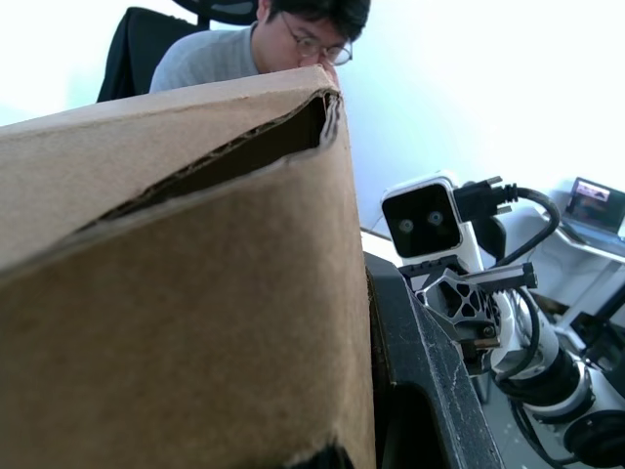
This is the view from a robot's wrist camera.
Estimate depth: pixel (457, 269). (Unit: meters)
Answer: 0.21 m.
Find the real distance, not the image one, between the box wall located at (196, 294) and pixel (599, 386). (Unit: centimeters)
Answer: I'd say 40 cm.
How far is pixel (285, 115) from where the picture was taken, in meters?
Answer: Roughly 0.06 m.
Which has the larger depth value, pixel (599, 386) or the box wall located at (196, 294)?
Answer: Pixel (599, 386), I'd say.
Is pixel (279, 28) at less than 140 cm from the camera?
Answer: yes
